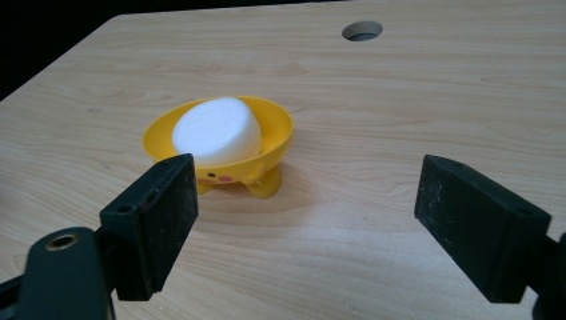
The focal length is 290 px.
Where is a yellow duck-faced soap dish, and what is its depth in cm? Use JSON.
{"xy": [250, 168], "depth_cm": 19.9}
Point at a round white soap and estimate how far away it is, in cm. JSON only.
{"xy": [216, 134], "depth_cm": 20.7}
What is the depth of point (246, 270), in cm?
20.5
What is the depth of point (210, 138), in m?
0.21
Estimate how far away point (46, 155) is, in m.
0.35
